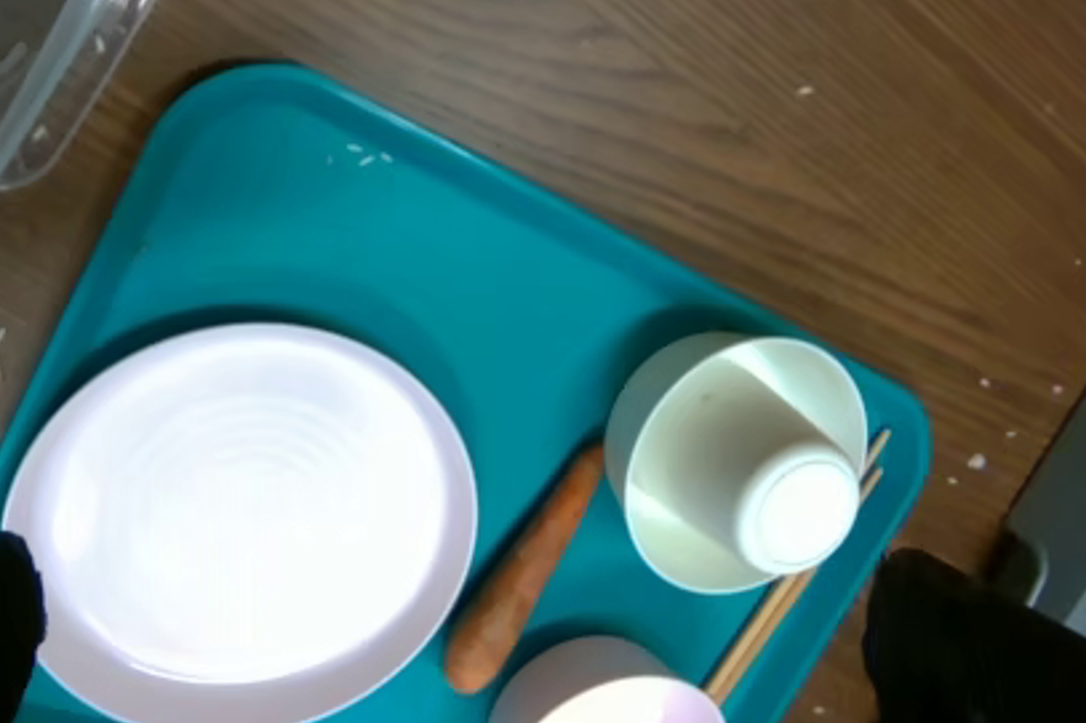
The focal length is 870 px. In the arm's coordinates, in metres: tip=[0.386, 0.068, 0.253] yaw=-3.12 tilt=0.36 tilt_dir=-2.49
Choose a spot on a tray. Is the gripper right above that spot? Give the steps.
Tray: pixel (308, 214)
Where the gripper would land: (263, 201)
Offset right in the image ≈ 0.017 m
Offset up in the image ≈ -0.005 m
Image right, in the arm's axes = (cos(yaw), sin(yaw)) = (cos(-3.12), sin(-3.12)) = (-1.000, -0.022)
Image up, in the arm's axes = (-sin(yaw), cos(yaw)) = (0.022, -1.000)
Move = offset right · image right + offset up · image up = 0.017 · (-1.000, -0.022) + (-0.005) · (0.022, -1.000) = (-0.017, 0.005) m
Goal = tip + move = (0.386, 0.068) + (-0.017, 0.005) = (0.369, 0.073) m
Length of the move = √((-0.017)² + 0.005²) = 0.018 m
Lined up (within 0.02 m)? 0.018 < 0.02, so yes
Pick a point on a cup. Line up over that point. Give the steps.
Cup: pixel (735, 420)
Where the gripper would land: (263, 201)
Offset right in the image ≈ 0.177 m
Offset up in the image ≈ -0.086 m
Image right, in the arm's axes = (cos(yaw), sin(yaw)) = (cos(-3.12), sin(-3.12)) = (-1.000, -0.022)
Image up, in the arm's axes = (-sin(yaw), cos(yaw)) = (0.022, -1.000)
Move = offset right · image right + offset up · image up = 0.177 · (-1.000, -0.022) + (-0.086) · (0.022, -1.000) = (-0.179, 0.082) m
Goal = tip + move = (0.386, 0.068) + (-0.179, 0.082) = (0.207, 0.150) m
Length of the move = √((-0.179)² + 0.082²) = 0.197 m
Lined up to begin with (within 0.02 m)? 0.197 ≥ 0.02, so no
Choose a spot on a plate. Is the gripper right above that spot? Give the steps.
Plate: pixel (244, 508)
Where the gripper would land: (263, 201)
Offset right in the image ≈ -0.015 m
Offset up in the image ≈ -0.128 m
Image right, in the arm's axes = (cos(yaw), sin(yaw)) = (cos(-3.12), sin(-3.12)) = (-1.000, -0.022)
Image up, in the arm's axes = (-sin(yaw), cos(yaw)) = (0.022, -1.000)
Move = offset right · image right + offset up · image up = -0.015 · (-1.000, -0.022) + (-0.128) · (0.022, -1.000) = (0.012, 0.128) m
Goal = tip + move = (0.386, 0.068) + (0.012, 0.128) = (0.398, 0.196) m
Length of the move = √(0.012² + 0.128²) = 0.129 m
Lined up (within 0.02 m)? 0.129 ≥ 0.02, so no
